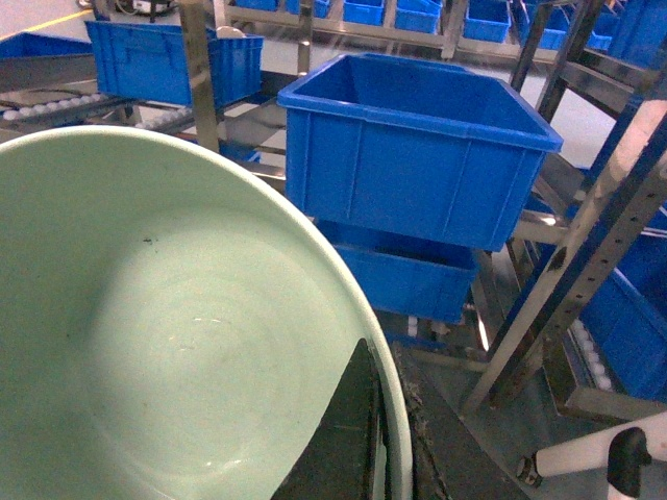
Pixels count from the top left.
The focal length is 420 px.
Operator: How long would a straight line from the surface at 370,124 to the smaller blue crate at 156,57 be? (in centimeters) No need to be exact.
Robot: 72 centimeters
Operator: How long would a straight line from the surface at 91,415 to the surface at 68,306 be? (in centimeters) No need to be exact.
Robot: 3 centimeters
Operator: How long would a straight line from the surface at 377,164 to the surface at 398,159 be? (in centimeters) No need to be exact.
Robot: 3 centimeters
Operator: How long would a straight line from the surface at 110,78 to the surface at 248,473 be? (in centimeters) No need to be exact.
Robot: 116 centimeters
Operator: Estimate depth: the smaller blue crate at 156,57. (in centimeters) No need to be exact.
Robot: 97 centimeters
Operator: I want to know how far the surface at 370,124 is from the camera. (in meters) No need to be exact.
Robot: 0.53 meters
